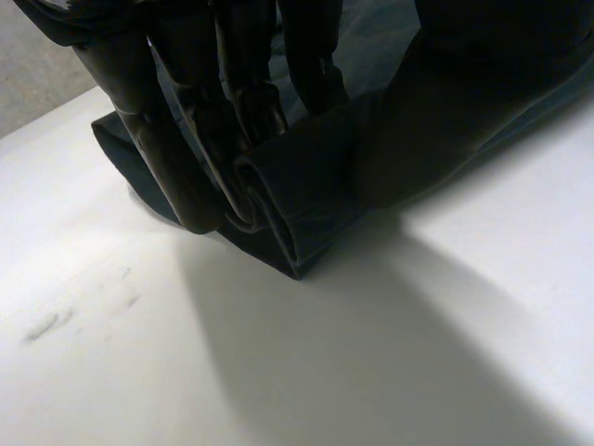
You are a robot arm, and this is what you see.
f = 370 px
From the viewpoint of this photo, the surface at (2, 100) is 583 mm away.
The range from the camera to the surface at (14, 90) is 583 mm.
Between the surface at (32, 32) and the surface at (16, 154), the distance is 216 mm.
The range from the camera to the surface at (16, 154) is 488 mm.
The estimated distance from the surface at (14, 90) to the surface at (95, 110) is 187 mm.
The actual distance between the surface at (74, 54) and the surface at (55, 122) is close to 144 mm.
